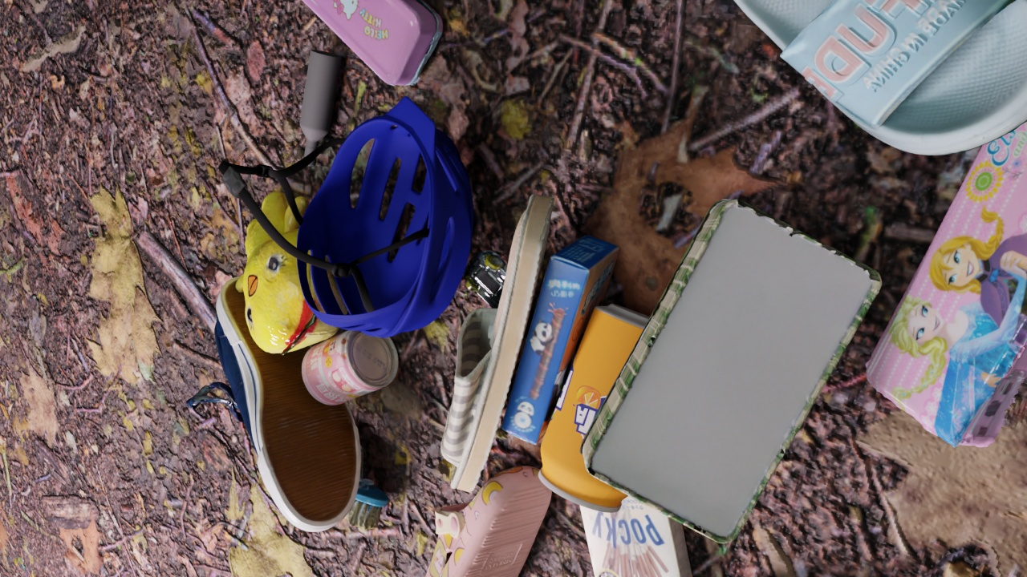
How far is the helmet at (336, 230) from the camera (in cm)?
60.4
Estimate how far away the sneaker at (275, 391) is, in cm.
78.7
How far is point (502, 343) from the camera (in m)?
0.57
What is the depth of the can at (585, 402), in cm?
55.5
